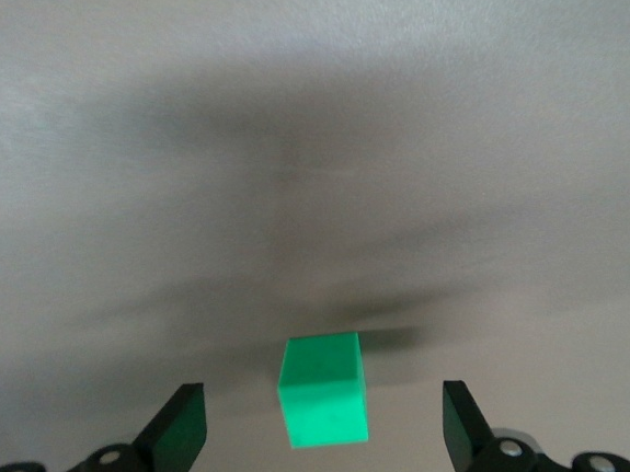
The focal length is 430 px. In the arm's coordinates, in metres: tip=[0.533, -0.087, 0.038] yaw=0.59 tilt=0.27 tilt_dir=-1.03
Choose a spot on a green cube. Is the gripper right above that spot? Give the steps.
Green cube: pixel (321, 380)
Spot straight below the gripper: (329, 326)
Gap right in the image ≈ -0.003 m
Gap up in the image ≈ -0.006 m
Image right, in the arm's axes = (cos(yaw), sin(yaw)) = (cos(0.59), sin(0.59)) = (0.831, 0.556)
Image up, in the arm's axes = (-sin(yaw), cos(yaw)) = (-0.556, 0.831)
Move = gap right * image right + gap up * image up = -0.003 * (0.831, 0.556) + (-0.006) * (-0.556, 0.831) = (0.001, -0.007) m
Target = tip + move = (0.533, -0.087) + (0.001, -0.007) = (0.534, -0.094) m
Distance to move = sqrt(0.001^2 + (-0.007)^2) = 0.007 m
Lined up (within 0.02 m)? 0.007 < 0.02, so yes
